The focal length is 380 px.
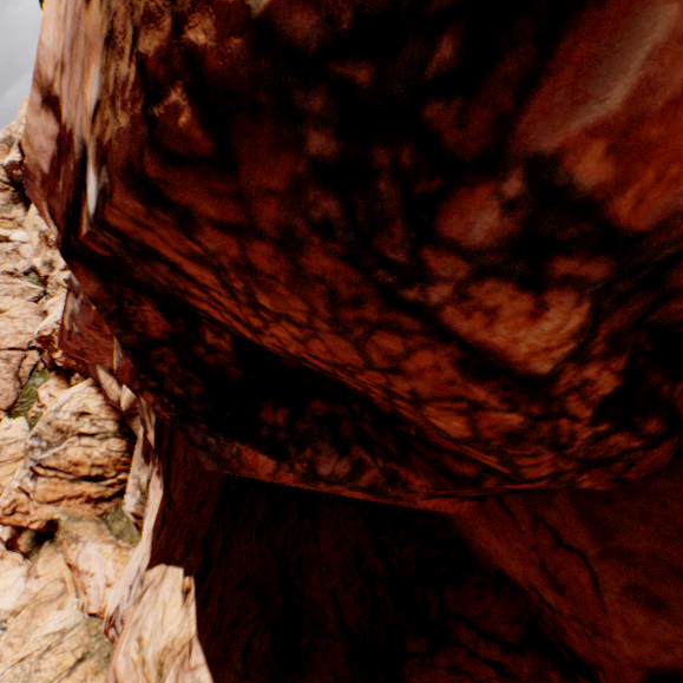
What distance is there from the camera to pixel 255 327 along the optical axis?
420cm

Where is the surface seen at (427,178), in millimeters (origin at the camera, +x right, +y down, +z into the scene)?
(487, -924, 2112)

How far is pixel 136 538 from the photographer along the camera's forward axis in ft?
96.5

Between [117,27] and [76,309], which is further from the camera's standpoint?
[76,309]

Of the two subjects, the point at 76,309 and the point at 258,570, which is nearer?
the point at 76,309

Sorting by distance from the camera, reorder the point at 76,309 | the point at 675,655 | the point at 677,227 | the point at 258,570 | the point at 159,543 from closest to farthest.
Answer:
the point at 677,227, the point at 675,655, the point at 76,309, the point at 258,570, the point at 159,543

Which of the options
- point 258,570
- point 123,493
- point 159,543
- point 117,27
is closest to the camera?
point 117,27

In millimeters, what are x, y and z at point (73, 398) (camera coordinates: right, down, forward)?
(-23010, 4810, 32480)

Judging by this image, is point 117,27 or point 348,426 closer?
point 117,27

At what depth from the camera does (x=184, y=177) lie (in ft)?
7.60

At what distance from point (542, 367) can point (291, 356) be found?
2.81 m

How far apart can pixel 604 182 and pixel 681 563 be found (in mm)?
4164

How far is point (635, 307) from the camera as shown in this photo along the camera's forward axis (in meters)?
2.64

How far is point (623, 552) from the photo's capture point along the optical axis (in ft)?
14.0

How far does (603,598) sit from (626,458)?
1.91 metres

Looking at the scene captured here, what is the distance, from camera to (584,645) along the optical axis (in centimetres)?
483

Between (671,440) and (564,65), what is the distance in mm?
3935

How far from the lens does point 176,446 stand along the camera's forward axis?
50.5 feet

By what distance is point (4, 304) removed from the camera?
134ft

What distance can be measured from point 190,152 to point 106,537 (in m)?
36.7

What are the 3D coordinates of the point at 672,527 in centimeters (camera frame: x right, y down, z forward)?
(344, 193, 399)

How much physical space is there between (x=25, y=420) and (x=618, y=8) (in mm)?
49430

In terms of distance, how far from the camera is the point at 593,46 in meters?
1.70
